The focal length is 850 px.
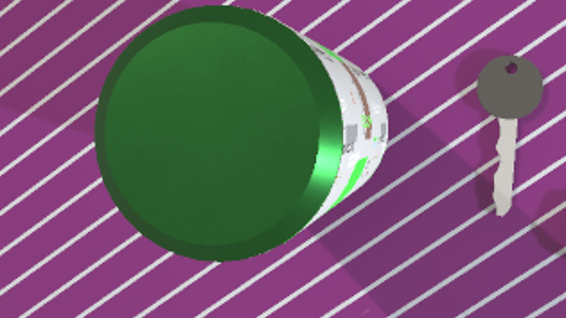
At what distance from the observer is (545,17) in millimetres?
286

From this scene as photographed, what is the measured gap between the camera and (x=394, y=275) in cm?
30.0

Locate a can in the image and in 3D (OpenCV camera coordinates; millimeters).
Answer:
(232,132), at (-10, -5, 170)

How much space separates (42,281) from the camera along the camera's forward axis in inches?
12.82

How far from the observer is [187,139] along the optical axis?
0.172 metres

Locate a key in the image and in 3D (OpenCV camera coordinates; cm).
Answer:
[507,106], at (7.5, -1.8, 28.6)

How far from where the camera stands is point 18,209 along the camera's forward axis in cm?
32.6

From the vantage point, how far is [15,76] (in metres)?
0.324
